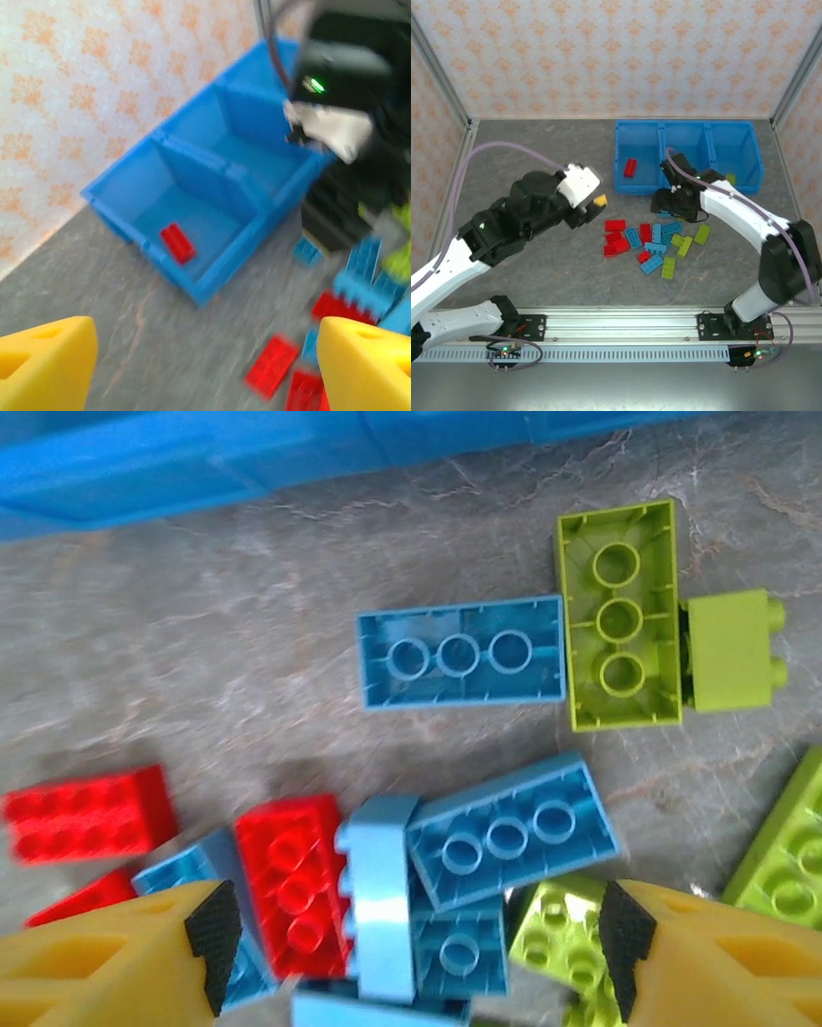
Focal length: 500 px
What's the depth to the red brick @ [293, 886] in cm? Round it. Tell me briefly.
Estimated at 19 cm.
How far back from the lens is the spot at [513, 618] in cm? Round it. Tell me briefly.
16 cm from the camera.
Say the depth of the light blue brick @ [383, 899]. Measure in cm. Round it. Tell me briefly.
It's about 17 cm away.
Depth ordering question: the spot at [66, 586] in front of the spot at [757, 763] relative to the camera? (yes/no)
no
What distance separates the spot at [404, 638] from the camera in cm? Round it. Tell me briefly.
It's roughly 16 cm from the lens.
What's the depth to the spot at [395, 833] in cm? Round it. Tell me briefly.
I'd estimate 16 cm.
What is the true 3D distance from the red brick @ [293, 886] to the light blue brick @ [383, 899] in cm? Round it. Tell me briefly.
Approximately 4 cm.
